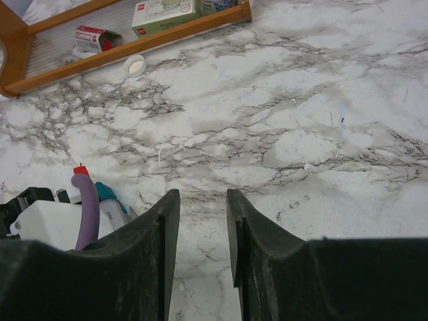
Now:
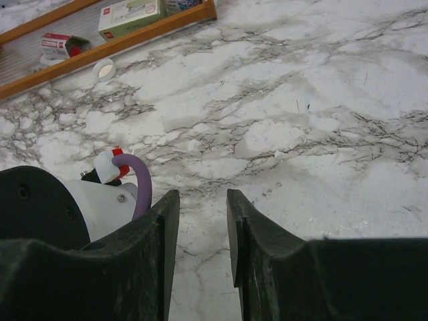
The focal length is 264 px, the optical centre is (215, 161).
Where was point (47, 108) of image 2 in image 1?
[77, 99]
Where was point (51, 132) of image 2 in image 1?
[79, 124]
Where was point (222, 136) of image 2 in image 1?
[251, 143]
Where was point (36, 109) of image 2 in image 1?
[66, 100]
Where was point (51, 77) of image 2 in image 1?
[82, 69]
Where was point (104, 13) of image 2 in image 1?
[138, 8]
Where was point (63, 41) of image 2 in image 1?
[97, 34]
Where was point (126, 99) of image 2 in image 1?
[155, 97]
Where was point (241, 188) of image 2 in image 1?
[268, 198]
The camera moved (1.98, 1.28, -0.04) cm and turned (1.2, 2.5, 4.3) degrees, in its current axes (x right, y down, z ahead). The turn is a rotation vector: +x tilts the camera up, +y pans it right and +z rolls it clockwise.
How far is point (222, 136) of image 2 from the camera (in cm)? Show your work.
Match in image 1: (251, 143)
Lens distortion: small
With the camera's turn undone = (251, 143) rotated by (-1.2, -2.5, -4.3) degrees = (238, 146)
Parallax in x = 238 - 222 = 16 px
Pixels from centre = 238 - 215 = 23 px
Depth = (focal length · move right - pixels from centre · move ahead) / parallax = (264 · 1.98 - 23 · (-0.04)) / 16 = (522.72 - (-0.92)) / 16 = 523.64 / 16 = 32.7 cm
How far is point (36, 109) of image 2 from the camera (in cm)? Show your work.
Match in image 1: (66, 100)
Lens distortion: small
With the camera's turn undone = (66, 100) rotated by (-1.2, -2.5, -4.3) degrees = (47, 116)
Parallax in x = 47 - 36 = 11 px
Pixels from centre = 47 - 215 = -168 px
Depth = (focal length · move right - pixels from centre · move ahead) / parallax = (264 · 1.98 - (-168) · (-0.04)) / 11 = (522.72 - 6.72) / 11 = 516 / 11 = 46.9 cm
